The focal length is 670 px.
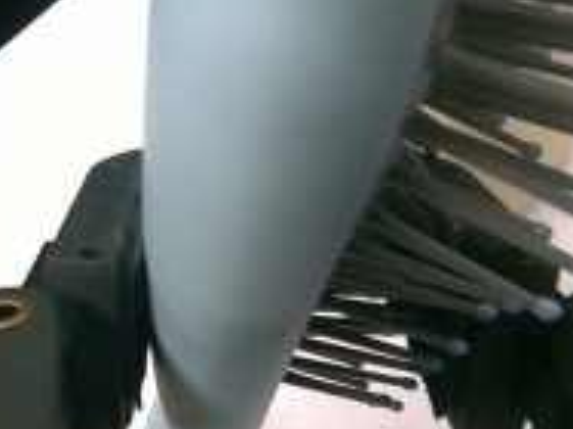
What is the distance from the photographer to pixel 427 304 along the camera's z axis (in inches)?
3.36

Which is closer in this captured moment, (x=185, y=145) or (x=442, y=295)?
(x=185, y=145)

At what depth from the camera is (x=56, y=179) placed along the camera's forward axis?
40.1 cm

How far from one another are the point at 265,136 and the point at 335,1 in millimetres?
13

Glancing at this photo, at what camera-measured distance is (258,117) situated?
0.179ft

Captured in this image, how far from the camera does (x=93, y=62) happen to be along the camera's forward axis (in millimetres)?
468

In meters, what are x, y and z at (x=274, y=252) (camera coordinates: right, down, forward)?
(-0.001, 0.004, 0.065)

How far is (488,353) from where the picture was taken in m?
0.084

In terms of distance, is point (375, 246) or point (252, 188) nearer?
point (252, 188)

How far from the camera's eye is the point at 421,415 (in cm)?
25.6

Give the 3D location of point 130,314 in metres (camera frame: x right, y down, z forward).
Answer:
(-0.019, 0.012, 0.081)

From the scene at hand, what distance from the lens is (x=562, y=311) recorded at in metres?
0.077

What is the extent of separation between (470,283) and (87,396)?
0.154 ft

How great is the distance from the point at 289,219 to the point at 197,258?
0.038ft

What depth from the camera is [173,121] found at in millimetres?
59

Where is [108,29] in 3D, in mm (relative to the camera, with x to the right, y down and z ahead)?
(-136, -142, 492)

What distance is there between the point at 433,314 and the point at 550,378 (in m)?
0.015

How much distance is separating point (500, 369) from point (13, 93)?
46.6 centimetres

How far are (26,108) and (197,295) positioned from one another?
0.435 metres

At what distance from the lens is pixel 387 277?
0.272 ft
